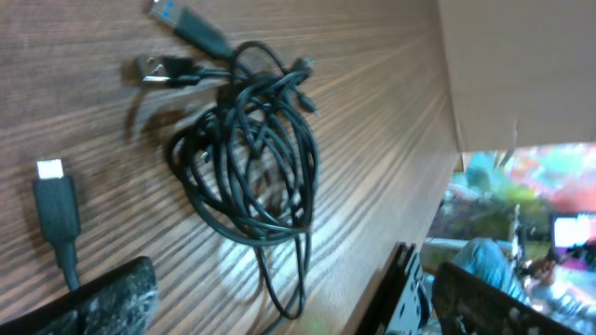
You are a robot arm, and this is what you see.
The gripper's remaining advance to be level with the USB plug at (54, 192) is 2.6 cm.
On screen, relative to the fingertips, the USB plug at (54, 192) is higher.
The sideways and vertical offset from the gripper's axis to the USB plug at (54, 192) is 9.1 cm to the left and 1.5 cm up.
